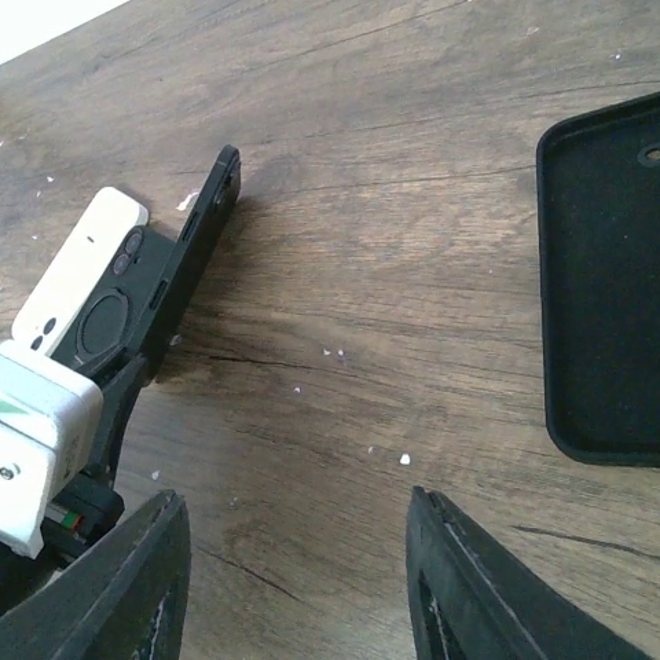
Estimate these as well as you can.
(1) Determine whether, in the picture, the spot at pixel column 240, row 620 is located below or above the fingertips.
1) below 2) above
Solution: 1
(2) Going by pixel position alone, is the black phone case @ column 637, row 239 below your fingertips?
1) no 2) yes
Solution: 1
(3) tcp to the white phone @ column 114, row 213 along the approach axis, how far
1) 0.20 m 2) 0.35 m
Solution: 2
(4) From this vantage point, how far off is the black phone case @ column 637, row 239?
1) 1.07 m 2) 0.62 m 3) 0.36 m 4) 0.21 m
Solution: 4
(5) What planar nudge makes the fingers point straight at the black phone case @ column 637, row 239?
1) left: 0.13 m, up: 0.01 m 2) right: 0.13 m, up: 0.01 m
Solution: 2
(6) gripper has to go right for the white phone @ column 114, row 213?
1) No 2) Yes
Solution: 1
